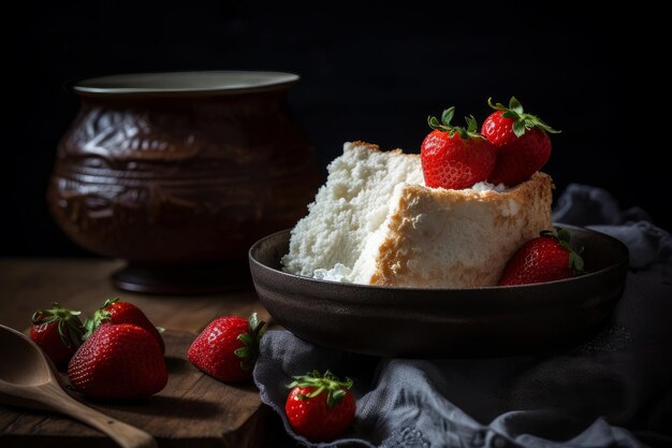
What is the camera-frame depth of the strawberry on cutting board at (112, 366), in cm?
68.8
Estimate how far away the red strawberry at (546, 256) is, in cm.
70.2
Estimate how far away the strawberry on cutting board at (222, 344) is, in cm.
72.9
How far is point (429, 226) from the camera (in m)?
0.710
